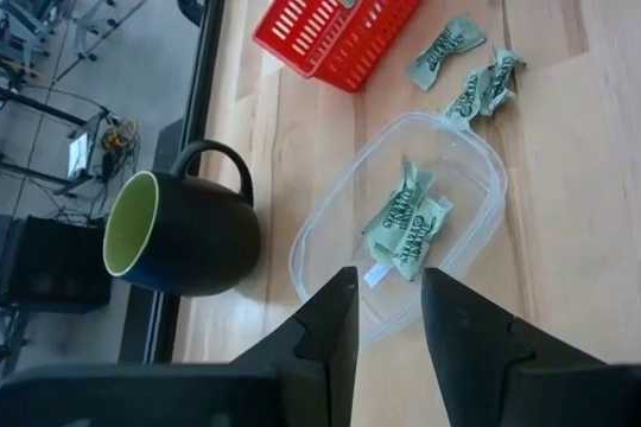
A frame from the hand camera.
<question>Look at the mug: is the red basket near x=300, y=21 to its left or its right in the photo?</question>
<answer>right</answer>
<question>Is the mug down or up from the red basket near x=300, y=21 as it appears in the image?</question>
<answer>down</answer>
